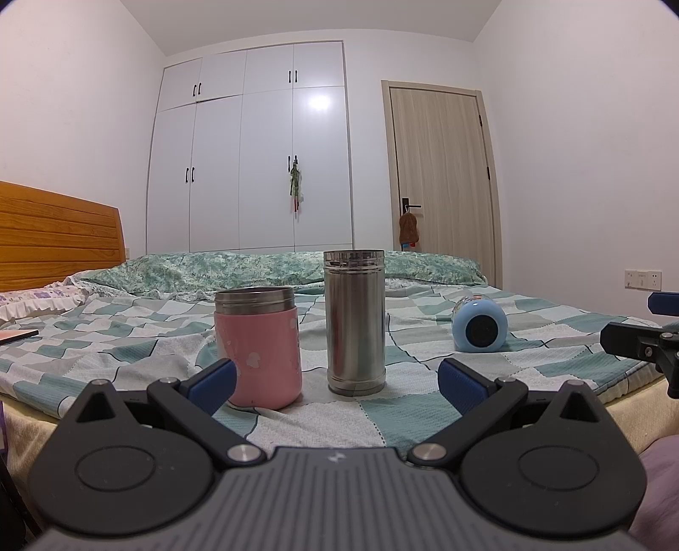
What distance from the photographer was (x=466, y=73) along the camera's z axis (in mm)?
2320

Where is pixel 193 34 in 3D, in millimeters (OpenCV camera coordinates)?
(-1371, -2326, 2040)

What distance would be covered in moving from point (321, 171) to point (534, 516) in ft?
8.196

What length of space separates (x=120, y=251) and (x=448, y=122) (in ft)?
9.117

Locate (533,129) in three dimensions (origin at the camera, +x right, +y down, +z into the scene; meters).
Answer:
(1.389, -1.099, 1.771)

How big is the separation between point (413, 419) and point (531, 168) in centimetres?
233.3

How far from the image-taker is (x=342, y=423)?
239mm

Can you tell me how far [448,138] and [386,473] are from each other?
2769 mm

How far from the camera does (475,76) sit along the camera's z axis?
7.618ft

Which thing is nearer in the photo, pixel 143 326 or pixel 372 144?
pixel 143 326

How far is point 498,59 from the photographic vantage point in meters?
1.968

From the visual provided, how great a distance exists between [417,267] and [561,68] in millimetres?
1697

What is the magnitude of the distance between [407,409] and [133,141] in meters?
2.812

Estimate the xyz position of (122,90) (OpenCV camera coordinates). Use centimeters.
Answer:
(-172.2, -152.3, 171.8)

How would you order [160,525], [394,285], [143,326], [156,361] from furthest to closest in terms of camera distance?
[394,285], [143,326], [156,361], [160,525]

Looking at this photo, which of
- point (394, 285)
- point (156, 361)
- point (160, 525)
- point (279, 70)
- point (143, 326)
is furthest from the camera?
point (279, 70)

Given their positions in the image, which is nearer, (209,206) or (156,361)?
(156,361)

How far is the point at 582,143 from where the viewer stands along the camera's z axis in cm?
132.0

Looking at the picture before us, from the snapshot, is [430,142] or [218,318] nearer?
[218,318]

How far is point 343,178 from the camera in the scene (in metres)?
2.366

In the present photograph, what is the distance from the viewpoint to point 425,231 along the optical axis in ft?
7.883

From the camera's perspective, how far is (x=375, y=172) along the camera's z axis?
236.8 centimetres

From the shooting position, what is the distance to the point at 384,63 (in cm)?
230.6
